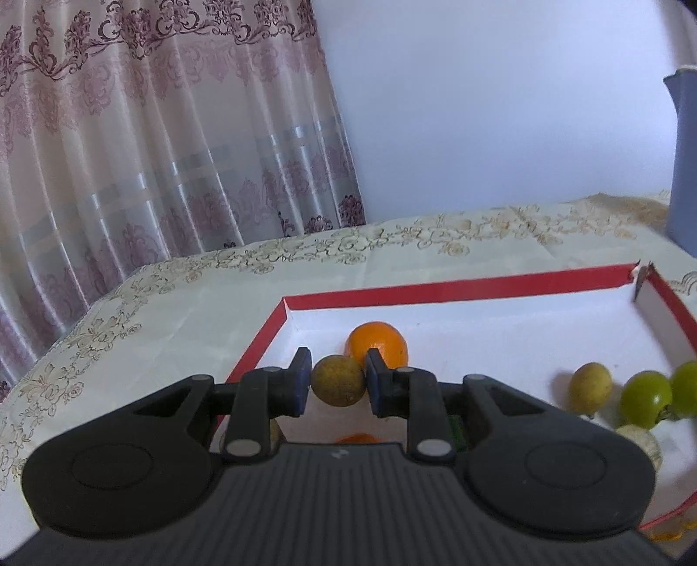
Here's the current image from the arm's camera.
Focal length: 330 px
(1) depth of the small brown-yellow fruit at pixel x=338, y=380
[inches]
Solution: Approx. 4.9 inches.
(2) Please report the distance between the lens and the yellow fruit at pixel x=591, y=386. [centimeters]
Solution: Approx. 12.8 centimeters.
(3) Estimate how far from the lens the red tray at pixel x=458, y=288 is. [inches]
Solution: Approx. 9.2 inches.
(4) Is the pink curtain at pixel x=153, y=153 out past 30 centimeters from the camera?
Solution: Yes.
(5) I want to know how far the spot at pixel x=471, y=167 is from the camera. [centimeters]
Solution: Approx. 90.4 centimeters.
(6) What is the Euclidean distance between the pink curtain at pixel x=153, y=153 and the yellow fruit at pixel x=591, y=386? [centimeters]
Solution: Approx. 87.2 centimeters.
